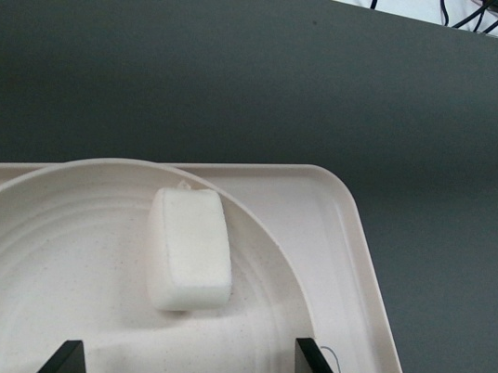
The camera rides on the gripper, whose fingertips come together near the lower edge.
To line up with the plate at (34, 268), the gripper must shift left.
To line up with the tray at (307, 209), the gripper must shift right.
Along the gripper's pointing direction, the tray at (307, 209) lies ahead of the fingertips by 4 in.
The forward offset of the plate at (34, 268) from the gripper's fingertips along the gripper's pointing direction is 1 in.
